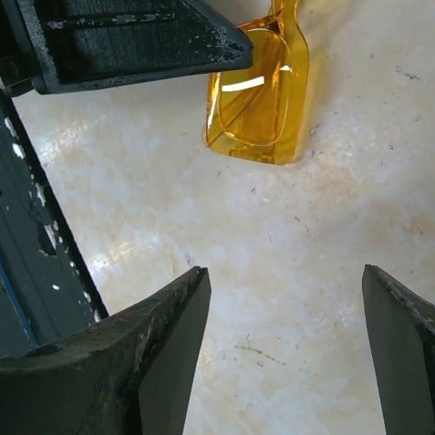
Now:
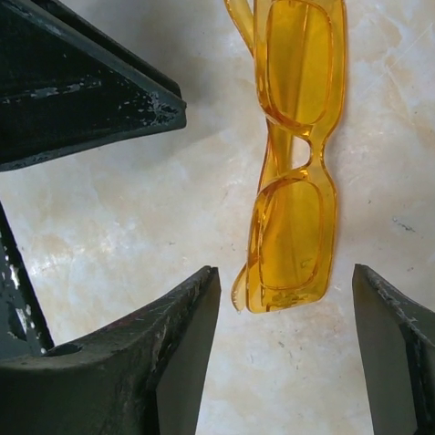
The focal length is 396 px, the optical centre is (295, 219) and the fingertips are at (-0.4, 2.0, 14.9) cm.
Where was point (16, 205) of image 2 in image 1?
[37, 122]
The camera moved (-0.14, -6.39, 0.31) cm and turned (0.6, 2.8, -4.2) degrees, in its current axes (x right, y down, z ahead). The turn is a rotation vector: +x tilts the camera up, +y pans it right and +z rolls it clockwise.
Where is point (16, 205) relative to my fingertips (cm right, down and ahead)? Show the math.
In image 1: (37, 122)
Lens distortion: small
Without the rotation = (37, 122) rotated by (-0.6, -2.8, 4.2) degrees = (17, 103)
Shift in y = 103 − 205 = -102 px
Pixels from centre = 103 − 219 = -116 px
Depth = (focal length × move down − pixels from centre × move ahead) ÷ shift = (396 × (-6.39) − (-116) × 0.31) ÷ (-102) = (-2530.44 − (-35.96)) ÷ (-102) = -2494.48 ÷ (-102) = 24.5 cm
Right of the camera ≈ -17.5 cm
Down from the camera ≈ -0.9 cm
Offset = (right, down, depth) − fingertips = (-17.5, -0.9, 24.5) − (-0.4, 2.0, 14.9) = (-17.1, -2.9, 9.6) cm
Between the fingers? no
